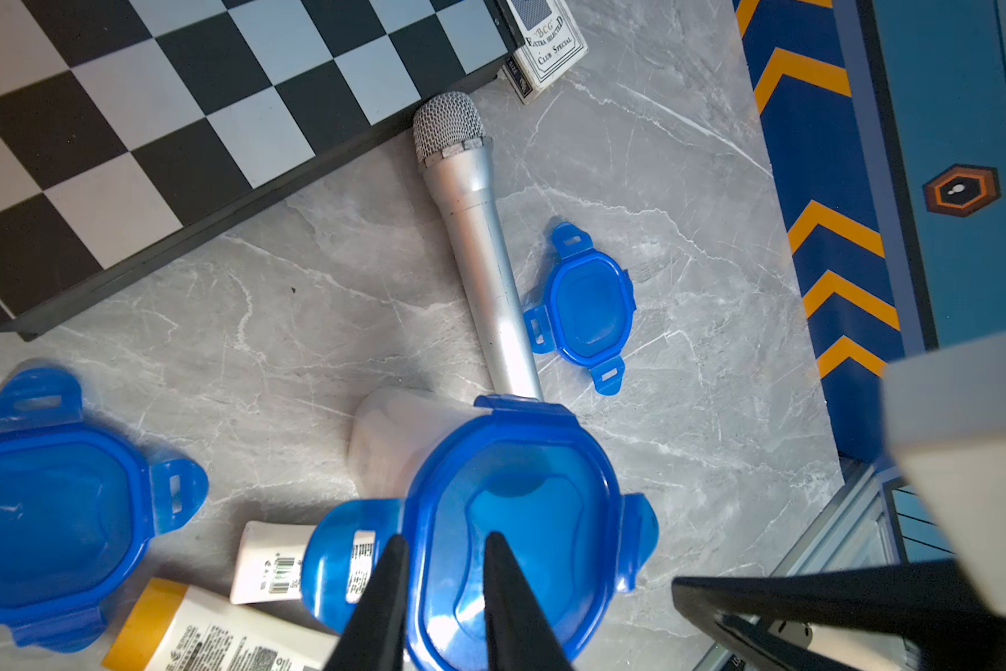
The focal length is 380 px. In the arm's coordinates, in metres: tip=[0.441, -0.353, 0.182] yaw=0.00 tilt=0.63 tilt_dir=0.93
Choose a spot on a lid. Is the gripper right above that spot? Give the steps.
Lid: at (511, 511)
Spot straight below the gripper: (427, 528)
Error right in the image ≈ 0.029 m
Error up in the image ≈ -0.001 m
Image right, in the arm's axes = (cos(yaw), sin(yaw)) = (cos(0.00), sin(0.00)) = (1.000, 0.000)
Image up, in the arm's axes = (-sin(yaw), cos(yaw)) = (0.000, 1.000)
Move = error right × image right + error up × image up = 0.029 × (1.000, 0.000) + (-0.001) × (0.000, 1.000) = (0.029, -0.001) m
Target = tip + move = (0.441, -0.353) + (0.029, -0.001) = (0.470, -0.354) m
Distance to move = √(0.029² + (-0.001)²) = 0.029 m
Lined up (within 0.02 m)? 0.029 ≥ 0.02, so no
